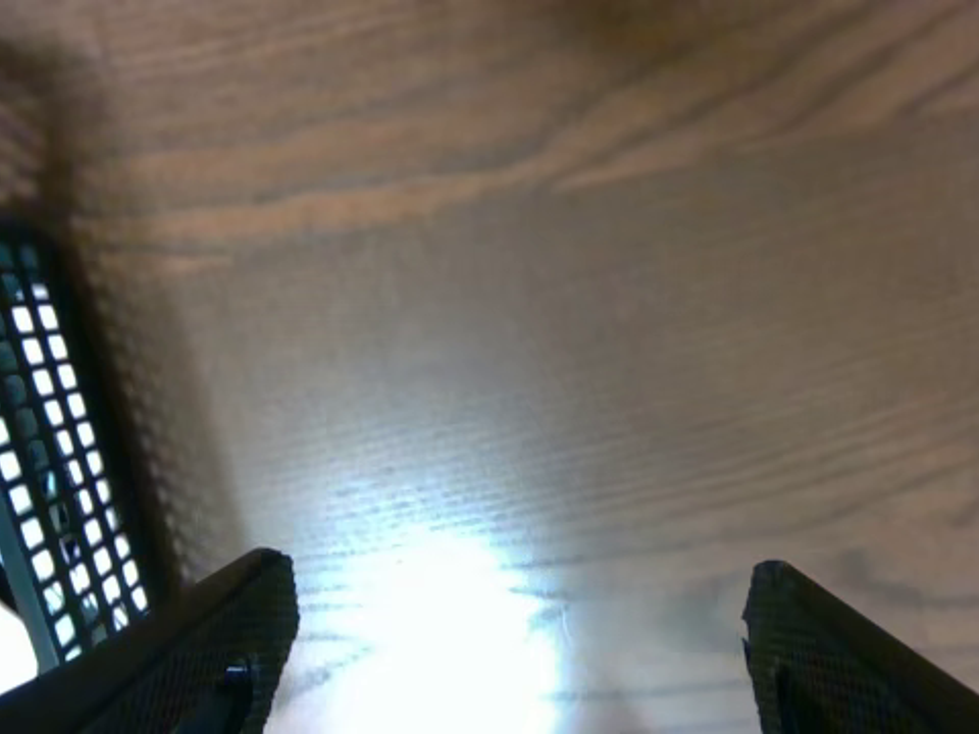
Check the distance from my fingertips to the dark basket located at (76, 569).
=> 22.3 centimetres.
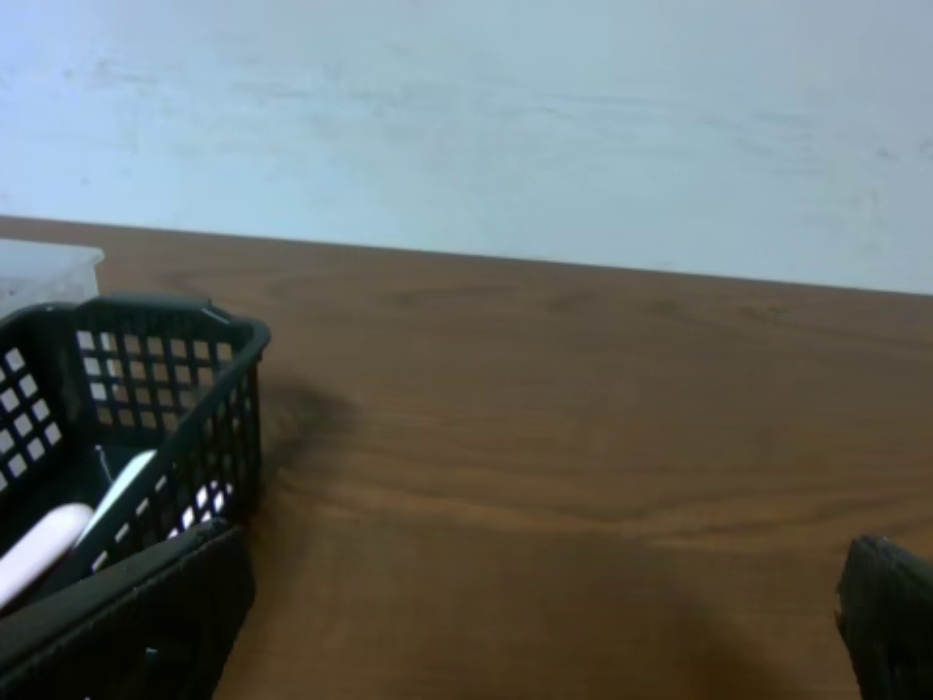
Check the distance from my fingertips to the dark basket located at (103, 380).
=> 32.6 centimetres.
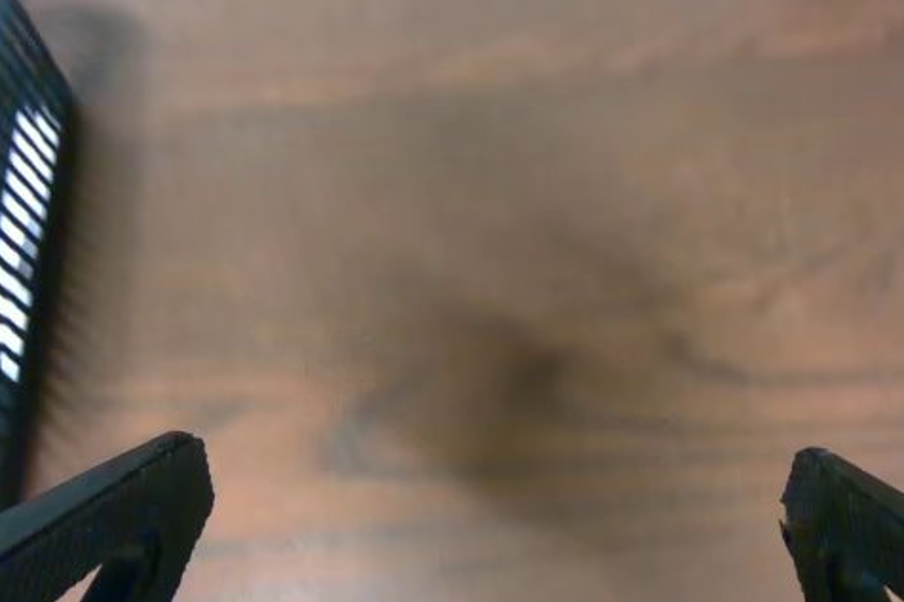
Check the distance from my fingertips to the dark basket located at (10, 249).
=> 29.6 centimetres.
